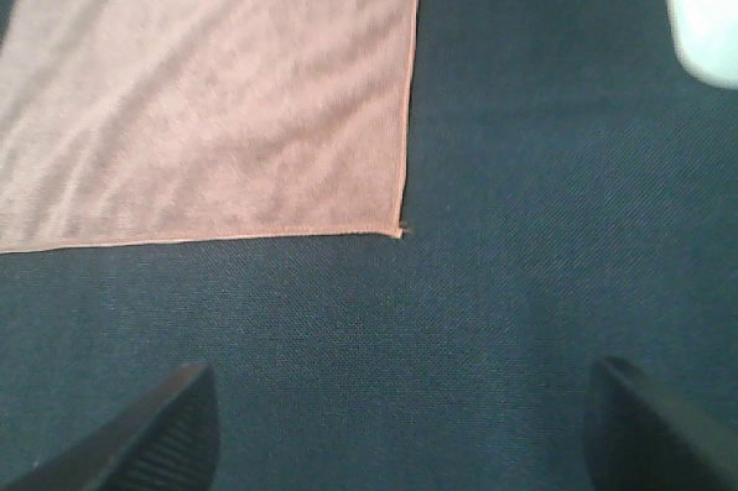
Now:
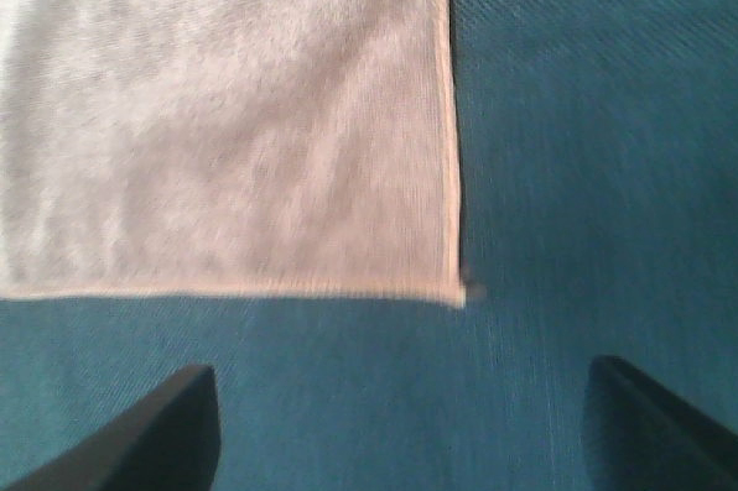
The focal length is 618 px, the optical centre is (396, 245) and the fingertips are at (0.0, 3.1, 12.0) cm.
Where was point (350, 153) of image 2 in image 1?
[342, 158]
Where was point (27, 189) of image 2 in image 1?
[103, 176]
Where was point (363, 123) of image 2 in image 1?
[353, 143]
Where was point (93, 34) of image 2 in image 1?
[187, 92]
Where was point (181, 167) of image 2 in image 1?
[229, 163]
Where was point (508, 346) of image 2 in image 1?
[425, 266]
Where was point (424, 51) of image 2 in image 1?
[394, 110]
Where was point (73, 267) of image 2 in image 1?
[120, 227]
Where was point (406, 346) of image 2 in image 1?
[360, 272]
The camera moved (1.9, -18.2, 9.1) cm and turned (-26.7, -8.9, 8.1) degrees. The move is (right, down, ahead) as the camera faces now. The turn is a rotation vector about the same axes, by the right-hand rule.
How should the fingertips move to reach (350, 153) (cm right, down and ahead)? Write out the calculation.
Same point in image 1: (342, 158)
Lens distortion: small
Corrected for the turn = (342, 158) rotated by (26.7, 8.9, -8.1) degrees = (401, -178)
Disparity in y = -178 - 153 = -331 px
Pixels from centre = -178 - 245 = -423 px
Depth = (focal length · move down - pixels from centre · move ahead) / disparity = (618 · (-18.2) - (-423) · 9.1) / (-331) = (-11247.6 - (-3849.3)) / (-331) = -7398.3 / (-331) = 22.4 cm
Right of the camera = (x - centre x) · depth / focal length = (350 - 396) · 22.4 / 618 = -1.7 cm
Down from the camera = (y - centre y) · depth / focal length = (153 - 245) · 22.4 / 618 = -3.3 cm
From the fingertips = (right, down, depth) - fingertips = (-1.7, -3.3, 22.4) - (0.0, 3.1, 12.0) = (-1.7, -6.4, 10.4) cm
Would closing now pinch that exact spot? no
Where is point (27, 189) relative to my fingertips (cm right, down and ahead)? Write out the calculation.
Same point in image 1: (103, 176)
Lens distortion: small
Corrected for the turn = (103, 176) rotated by (26.7, 8.9, -8.1) degrees = (150, -97)
Disparity in y = -97 - 189 = -286 px
Pixels from centre = -97 - 245 = -342 px
Depth = (focal length · move down - pixels from centre · move ahead) / disparity = (618 · (-18.2) - (-342) · 9.1) / (-286) = (-11247.6 - (-3112.2)) / (-286) = -8135.4 / (-286) = 28.4 cm
Right of the camera ≈ -16.8 cm
Down from the camera ≈ -2.5 cm
From the fingertips = (right, down, depth) - fingertips = (-16.8, -2.5, 28.4) - (0.0, 3.1, 12.0) = (-16.8, -5.6, 16.4) cm
Would closing now pinch that exact spot? no
